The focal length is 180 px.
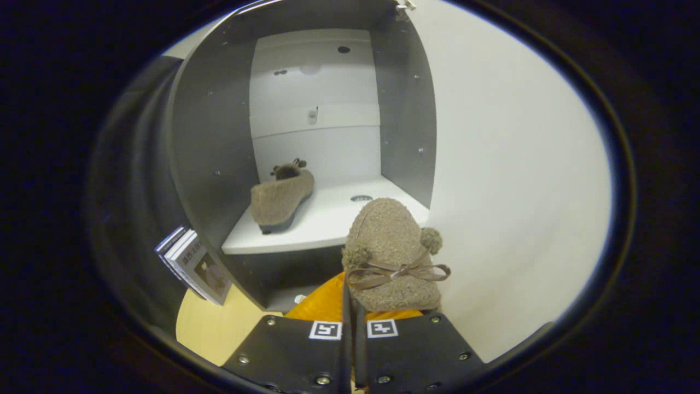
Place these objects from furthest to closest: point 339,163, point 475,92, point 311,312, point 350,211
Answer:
point 339,163 > point 350,211 > point 475,92 > point 311,312

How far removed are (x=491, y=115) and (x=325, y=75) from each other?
1.381 feet

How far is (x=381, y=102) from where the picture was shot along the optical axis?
38.8cm

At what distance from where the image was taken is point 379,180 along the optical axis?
1.500 ft

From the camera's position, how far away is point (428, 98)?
0.710 ft

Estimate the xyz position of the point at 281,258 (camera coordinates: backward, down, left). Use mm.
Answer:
(-424, 164, 193)

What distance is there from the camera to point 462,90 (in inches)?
5.47

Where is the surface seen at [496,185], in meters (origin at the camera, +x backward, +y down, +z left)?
(-0.142, -0.023, -0.147)

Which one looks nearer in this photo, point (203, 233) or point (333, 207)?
point (203, 233)

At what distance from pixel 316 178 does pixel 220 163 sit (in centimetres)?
27.9

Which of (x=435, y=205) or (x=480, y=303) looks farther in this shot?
(x=435, y=205)

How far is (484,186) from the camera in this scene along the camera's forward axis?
0.159 m

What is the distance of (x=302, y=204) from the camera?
325 millimetres

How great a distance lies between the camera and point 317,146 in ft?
1.429

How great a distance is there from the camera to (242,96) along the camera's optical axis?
0.280 meters

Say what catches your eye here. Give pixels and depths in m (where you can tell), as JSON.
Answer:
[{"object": "open shoe cabinet", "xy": [213, 142], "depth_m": 0.196}, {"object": "wooden bench", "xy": [210, 328]}, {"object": "white shelf", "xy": [328, 221], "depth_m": 0.264}]

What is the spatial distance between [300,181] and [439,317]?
277 millimetres

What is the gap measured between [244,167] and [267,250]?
0.240 meters
